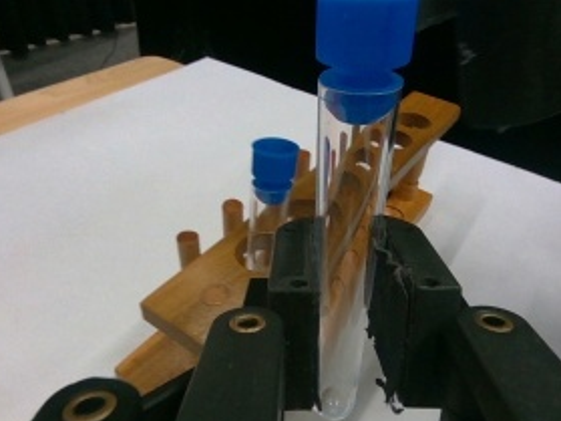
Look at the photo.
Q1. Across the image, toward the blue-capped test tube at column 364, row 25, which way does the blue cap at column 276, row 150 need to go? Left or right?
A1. right

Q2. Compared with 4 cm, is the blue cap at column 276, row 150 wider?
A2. no

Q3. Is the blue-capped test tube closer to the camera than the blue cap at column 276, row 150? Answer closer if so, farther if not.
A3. closer

